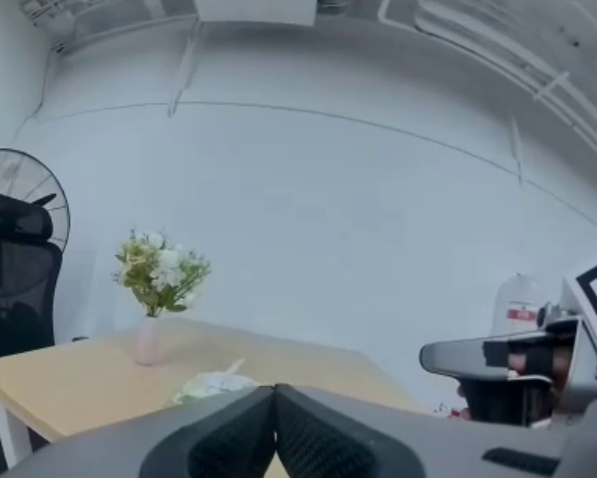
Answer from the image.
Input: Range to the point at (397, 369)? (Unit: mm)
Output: approx. 1155 mm
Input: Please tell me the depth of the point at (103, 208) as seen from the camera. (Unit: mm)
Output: approx. 1264 mm
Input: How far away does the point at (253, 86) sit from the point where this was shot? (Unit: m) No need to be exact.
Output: approx. 1.51 m
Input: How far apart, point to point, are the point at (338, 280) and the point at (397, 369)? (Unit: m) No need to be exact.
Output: approx. 0.62 m
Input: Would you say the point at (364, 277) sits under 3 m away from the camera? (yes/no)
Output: yes
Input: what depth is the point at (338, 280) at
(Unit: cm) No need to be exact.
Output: approx. 124 cm
